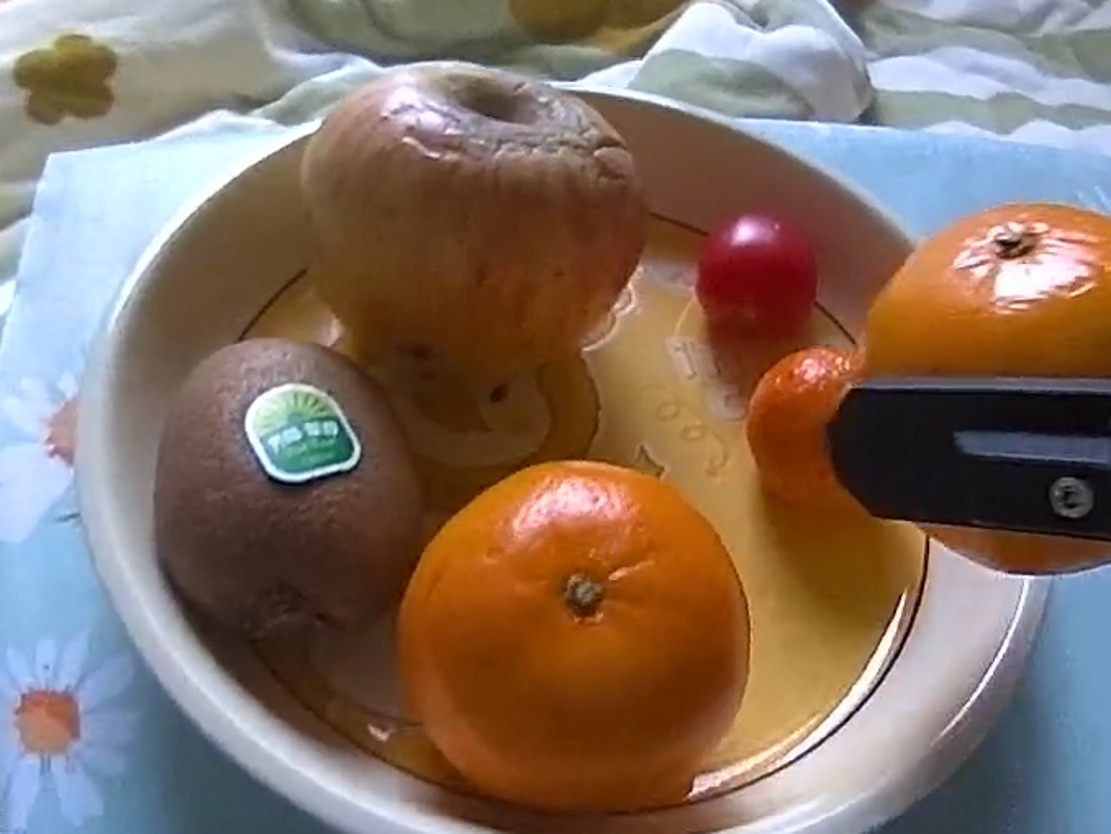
Suppose the cherry tomato at column 757, row 264 and the large orange at column 575, row 626 switched positions. On which side of the large orange at column 575, row 626 would the cherry tomato at column 757, row 264 then be, left or right?
left
Would cropping away the right half of this picture keep the kiwi in view?
yes
Compared with the cherry tomato at column 757, row 264, is the large orange at column 575, row 626 the object that calls for a wider grip from the robot hand?
yes
In a vertically flipped version of this photo, is the kiwi on the right or left?
left
Measuring horizontal pixel position from the image's left edge, is the large orange at column 575, row 626 nearer to that edge than the cherry tomato at column 757, row 264?
yes
If a slot were cut just big enough for the large orange at column 575, row 626 to pass through lying flat, could the cherry tomato at column 757, row 264 also pass through it?
yes
